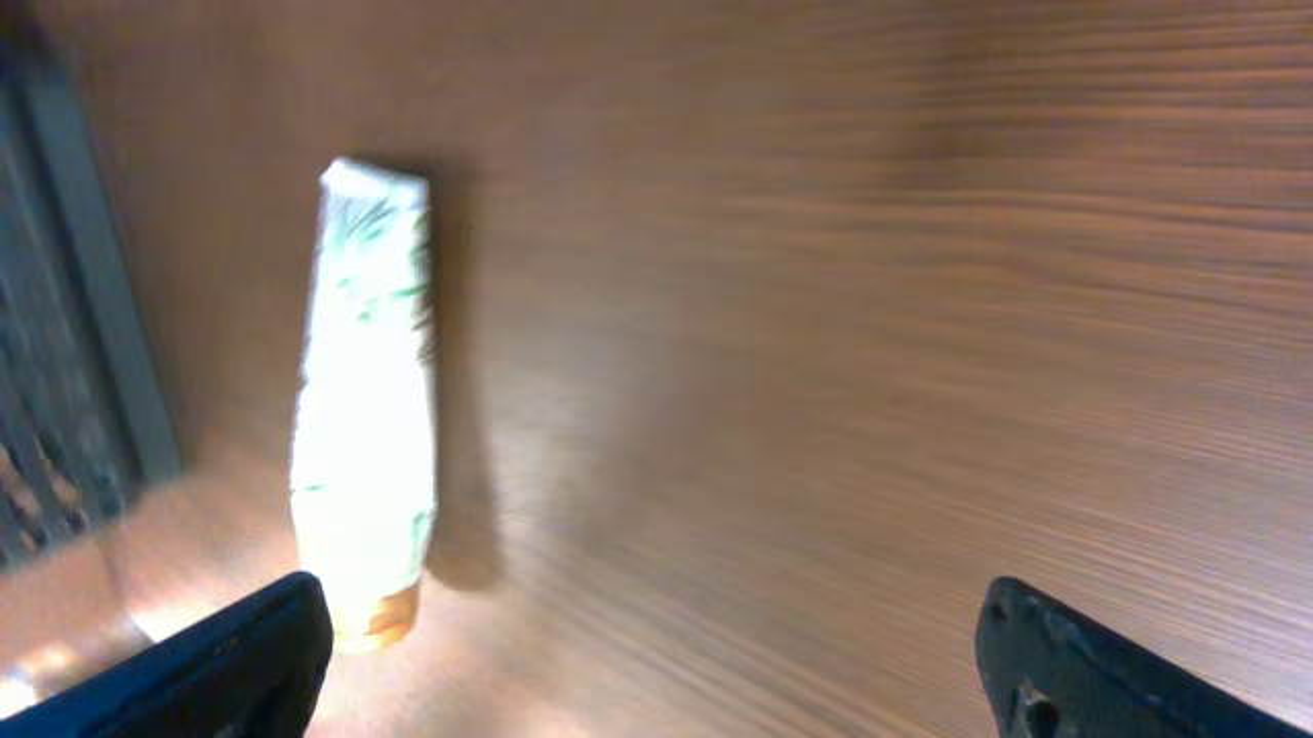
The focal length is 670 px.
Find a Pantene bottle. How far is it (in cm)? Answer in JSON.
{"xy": [366, 421], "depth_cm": 27.6}
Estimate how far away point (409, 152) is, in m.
0.266
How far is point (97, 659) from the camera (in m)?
0.831
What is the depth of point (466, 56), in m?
0.234
